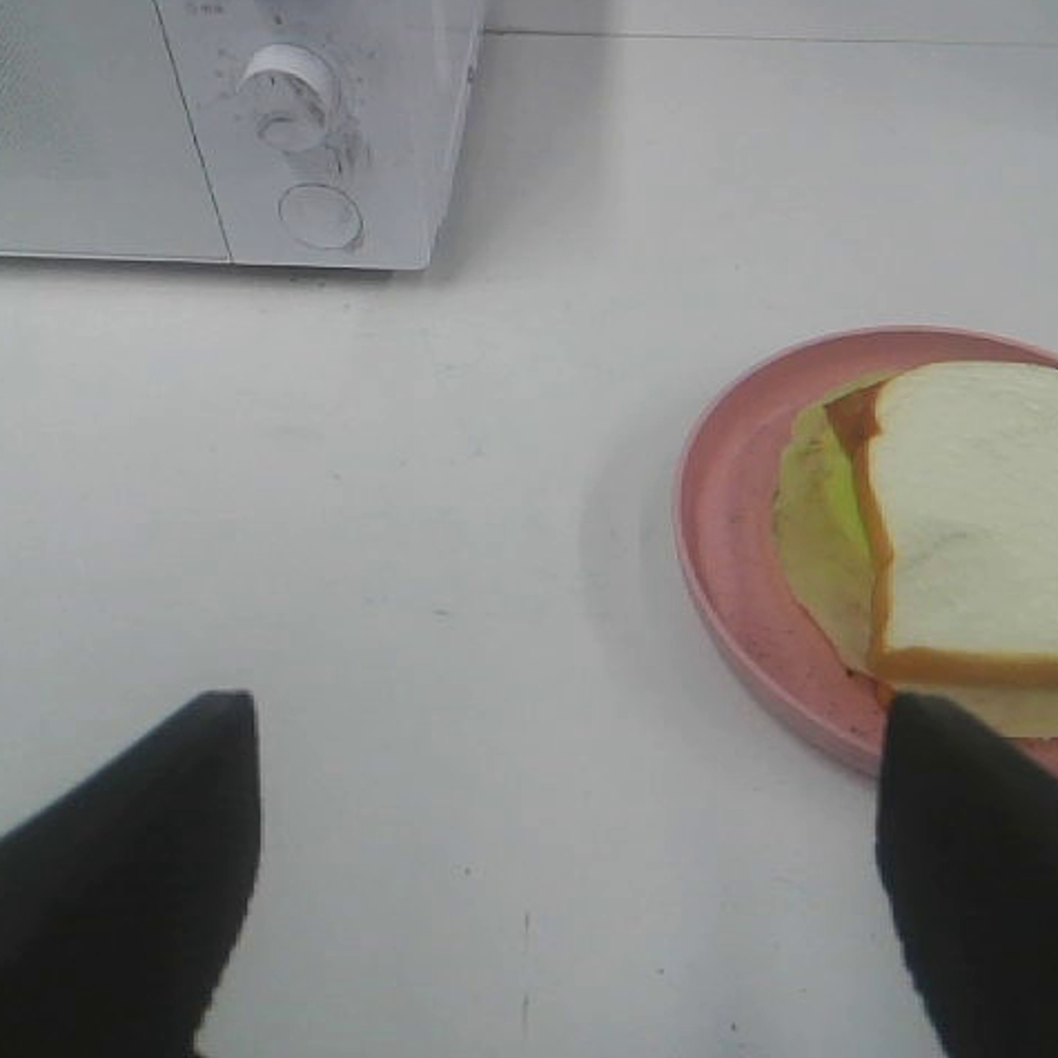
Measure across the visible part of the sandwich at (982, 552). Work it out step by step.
Actual size ≈ 14.2 cm
Opposite edges: (910, 371), (1055, 735)
Size in pixels = √((1055 - 910)² + (735 - 371)²) = 392 px
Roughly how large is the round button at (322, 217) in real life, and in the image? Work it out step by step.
Actual size ≈ 3.5 cm
Opposite edges: (281, 217), (359, 217)
Size in pixels = 359 - 281 = 78 px
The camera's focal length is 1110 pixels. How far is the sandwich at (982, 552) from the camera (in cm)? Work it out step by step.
Distance = focal length · actual size / size in pixels = 1110 · 14.2 / 392 = 40.2 cm
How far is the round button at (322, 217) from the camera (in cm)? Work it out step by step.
Distance = focal length · actual size / size in pixels = 1110 · 3.5 / 78 = 49.8 cm
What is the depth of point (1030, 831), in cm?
8.9
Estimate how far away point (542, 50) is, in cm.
67.4
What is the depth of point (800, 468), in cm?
43.3
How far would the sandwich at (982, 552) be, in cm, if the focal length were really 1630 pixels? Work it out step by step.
Distance = focal length · actual size / size in pixels = 1630 · 14.2 / 392 = 59.0 cm
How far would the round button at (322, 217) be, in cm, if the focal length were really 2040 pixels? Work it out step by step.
Distance = focal length · actual size / size in pixels = 2040 · 3.5 / 78 = 91.5 cm
